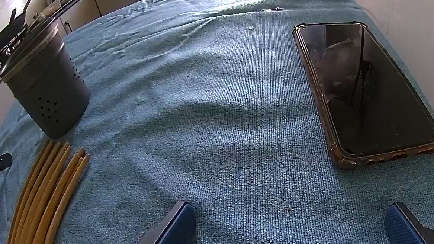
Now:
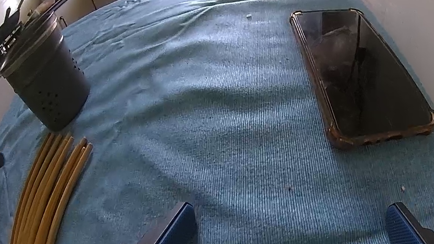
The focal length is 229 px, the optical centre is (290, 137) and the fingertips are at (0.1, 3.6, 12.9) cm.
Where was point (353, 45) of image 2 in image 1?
[356, 59]
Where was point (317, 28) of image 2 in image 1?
[320, 41]
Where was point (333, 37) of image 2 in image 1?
[336, 50]
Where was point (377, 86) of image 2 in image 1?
[381, 101]
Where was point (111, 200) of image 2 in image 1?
[107, 213]
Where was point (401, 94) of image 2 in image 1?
[406, 110]
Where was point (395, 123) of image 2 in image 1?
[399, 140]
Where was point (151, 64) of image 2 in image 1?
[152, 75]
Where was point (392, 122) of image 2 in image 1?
[396, 139]
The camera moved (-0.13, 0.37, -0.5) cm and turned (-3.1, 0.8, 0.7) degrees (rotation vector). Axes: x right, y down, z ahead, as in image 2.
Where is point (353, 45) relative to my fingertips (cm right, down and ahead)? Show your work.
Same point in image 1: (356, 59)
Lens distortion: too large to triangulate
Depth by eye: about 17.8 cm
Right of the camera: about 5.3 cm
Down from the camera: about -7.8 cm
From the fingertips = (right, down, depth) - fingertips = (5.3, -7.8, 17.8) - (0.1, 3.6, 12.9) = (5.2, -11.4, 4.9) cm
Between the fingers? no
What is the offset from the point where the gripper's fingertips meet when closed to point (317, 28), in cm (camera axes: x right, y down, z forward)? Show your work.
Same point in image 1: (320, 41)
Lens distortion: too large to triangulate
Depth by eye: about 19.5 cm
Right of the camera: about 2.5 cm
Down from the camera: about -10.2 cm
From the fingertips = (right, down, depth) - fingertips = (2.5, -10.2, 19.5) - (0.1, 3.6, 12.9) = (2.4, -13.8, 6.6) cm
Between the fingers? no
